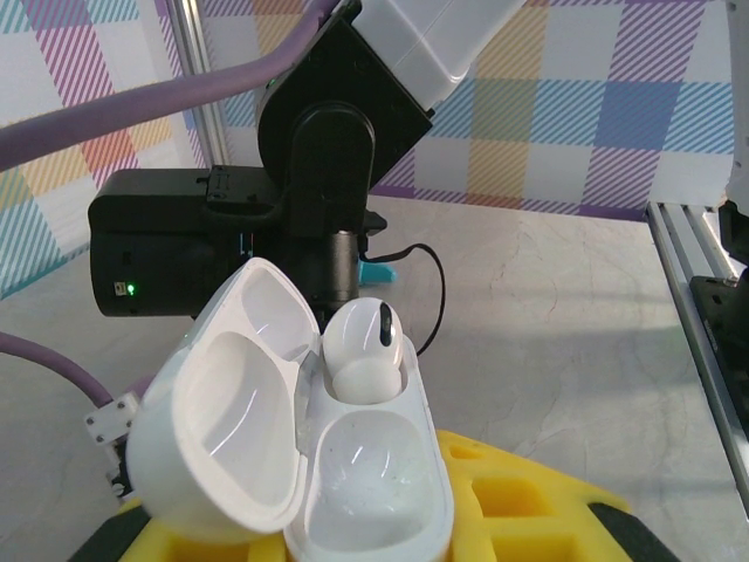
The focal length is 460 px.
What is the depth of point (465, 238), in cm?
59.6
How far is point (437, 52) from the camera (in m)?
0.18
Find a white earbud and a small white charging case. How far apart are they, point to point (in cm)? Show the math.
White earbud: at (363, 338), depth ≈ 8.3 cm
Small white charging case: at (246, 451), depth ≈ 6.0 cm
Gap in the image plane ≈ 1.9 cm
Depth gap = 8.3 - 6.0 = 2.3 cm
Total distance = sqrt(gap in the image plane^2 + depth gap^2) = sqrt(1.9^2 + 2.3^2) = 3.0 cm
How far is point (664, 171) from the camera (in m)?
0.64
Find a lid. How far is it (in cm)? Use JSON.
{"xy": [217, 465], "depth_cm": 5.2}
